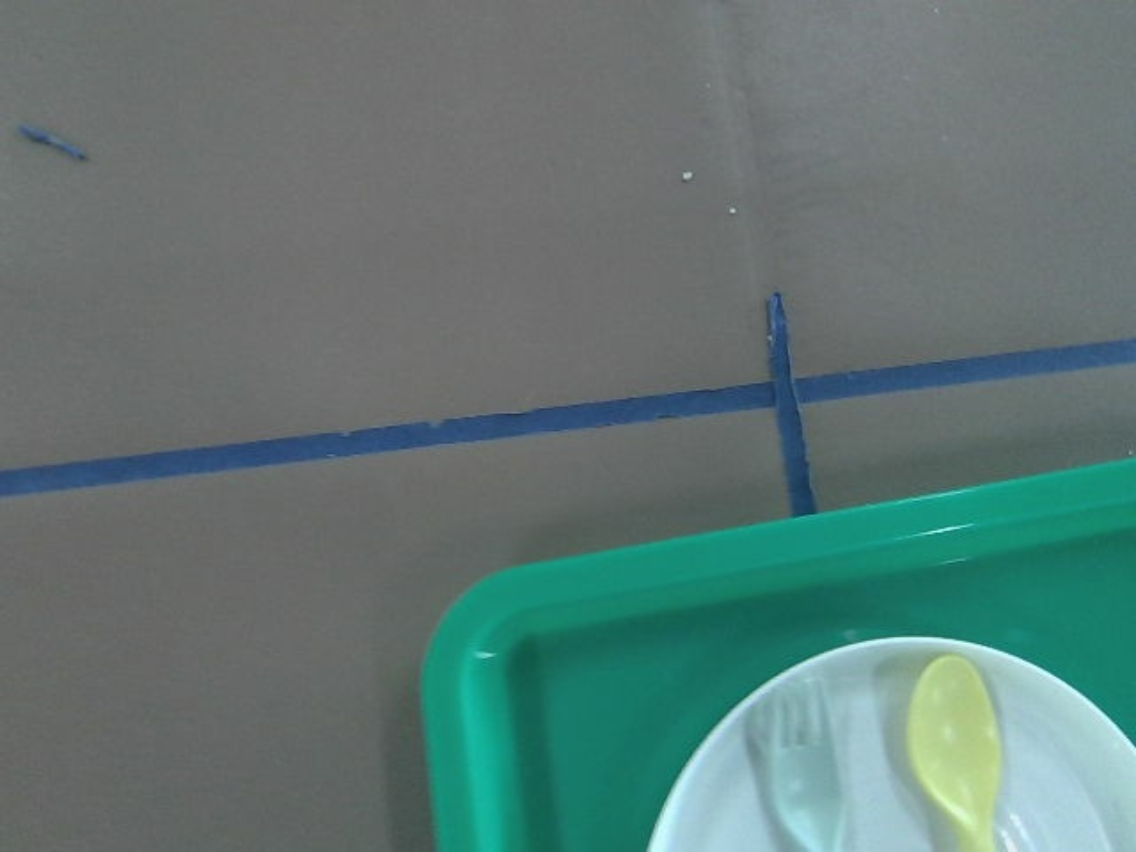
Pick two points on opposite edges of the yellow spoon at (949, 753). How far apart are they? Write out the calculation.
Real span: about 3.2 cm
Endpoints: (909, 753), (1000, 753)
Apparent span = 1000 - 909 = 91 px
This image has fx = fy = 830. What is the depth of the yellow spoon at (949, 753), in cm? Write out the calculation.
Distance from the camera = focal length * real span / apparent span = 830 * 3.2 / 91 = 29.2 cm
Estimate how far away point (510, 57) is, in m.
0.331
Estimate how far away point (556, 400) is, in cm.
30.8
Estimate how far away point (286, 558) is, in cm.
29.5
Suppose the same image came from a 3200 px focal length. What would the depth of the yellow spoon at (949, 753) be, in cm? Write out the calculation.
Distance from the camera = focal length * real span / apparent span = 3200 * 3.2 / 91 = 112.5 cm
